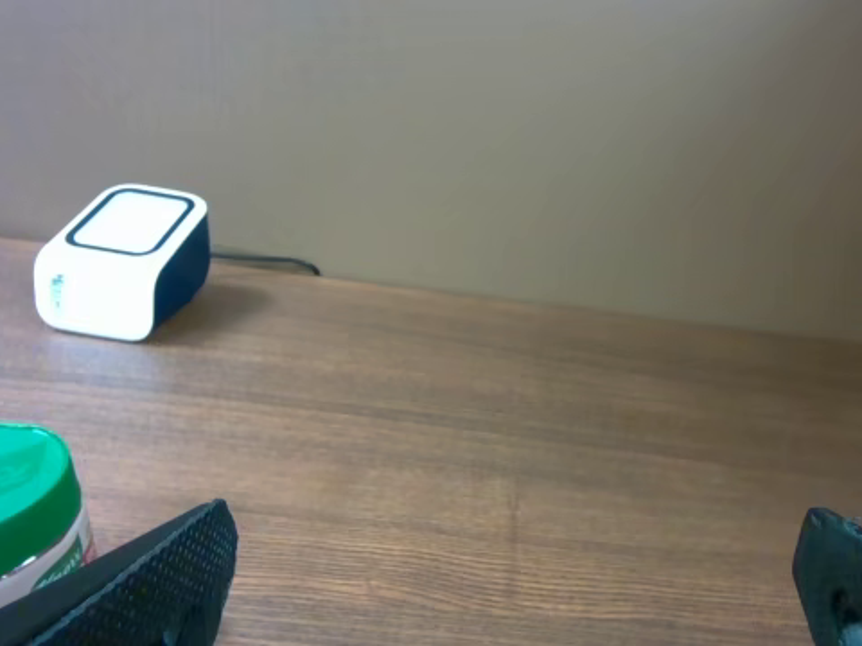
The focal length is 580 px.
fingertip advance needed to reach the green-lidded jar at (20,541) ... 8.0 cm
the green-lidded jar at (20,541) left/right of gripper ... left
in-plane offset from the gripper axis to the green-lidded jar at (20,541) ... left 17.5 cm, then down 8.4 cm
